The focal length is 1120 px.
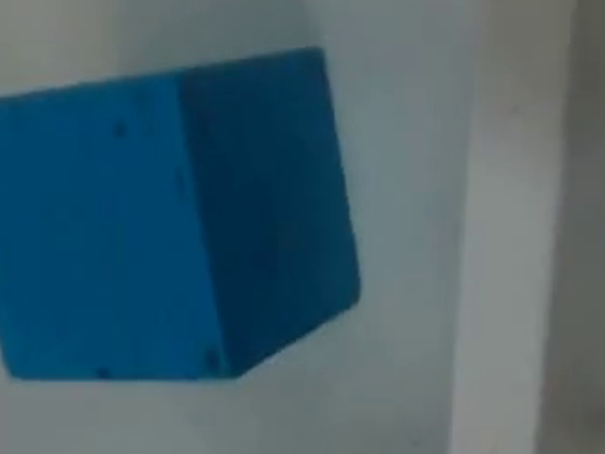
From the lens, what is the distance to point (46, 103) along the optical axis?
0.200m

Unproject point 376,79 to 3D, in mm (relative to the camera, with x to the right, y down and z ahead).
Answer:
(14, -29, 224)

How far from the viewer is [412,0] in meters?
0.216

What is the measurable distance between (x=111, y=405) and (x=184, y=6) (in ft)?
0.338

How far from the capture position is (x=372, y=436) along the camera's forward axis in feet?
0.792

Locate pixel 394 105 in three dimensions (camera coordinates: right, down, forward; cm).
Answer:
(1.8, -2.4, 22.3)

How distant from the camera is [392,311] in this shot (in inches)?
9.13

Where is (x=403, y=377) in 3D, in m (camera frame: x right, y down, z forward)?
(0.021, 0.031, 0.234)

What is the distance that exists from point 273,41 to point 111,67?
0.047 meters

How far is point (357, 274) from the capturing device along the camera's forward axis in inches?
9.23

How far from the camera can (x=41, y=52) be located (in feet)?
0.904

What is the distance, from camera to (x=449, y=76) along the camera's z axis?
214 mm

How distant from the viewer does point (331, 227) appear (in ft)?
0.742

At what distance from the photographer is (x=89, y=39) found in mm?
266
